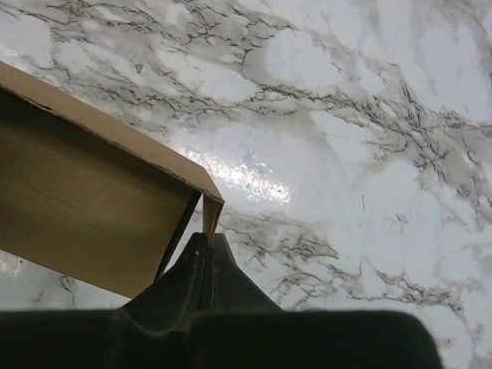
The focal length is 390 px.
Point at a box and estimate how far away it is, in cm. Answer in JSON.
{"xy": [15, 167], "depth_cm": 15.2}
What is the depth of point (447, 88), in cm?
33.8
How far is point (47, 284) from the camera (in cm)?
25.6
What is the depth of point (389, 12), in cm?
31.8
